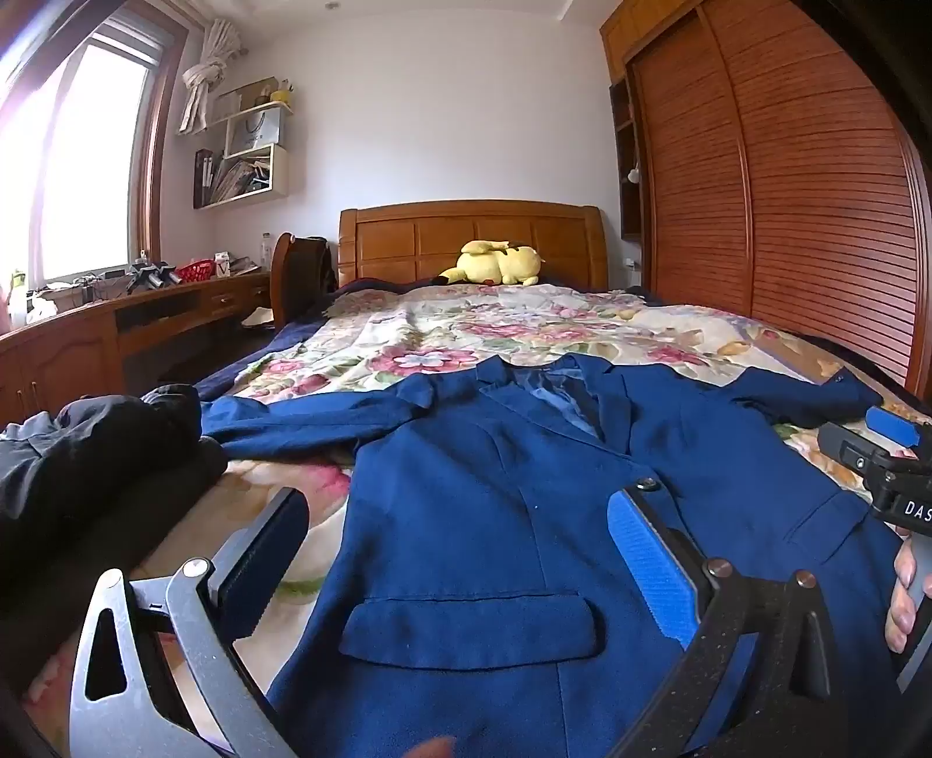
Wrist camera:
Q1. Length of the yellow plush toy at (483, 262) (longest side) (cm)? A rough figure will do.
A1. I'd guess 37 cm.

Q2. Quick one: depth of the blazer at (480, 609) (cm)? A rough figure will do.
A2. The depth is 17 cm.

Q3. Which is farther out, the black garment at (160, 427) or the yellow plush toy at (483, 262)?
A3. The yellow plush toy, by depth.

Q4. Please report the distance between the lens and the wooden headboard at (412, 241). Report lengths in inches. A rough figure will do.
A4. 67 in from the camera.

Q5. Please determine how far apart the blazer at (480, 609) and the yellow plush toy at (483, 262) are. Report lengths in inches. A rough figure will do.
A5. It's about 60 in.

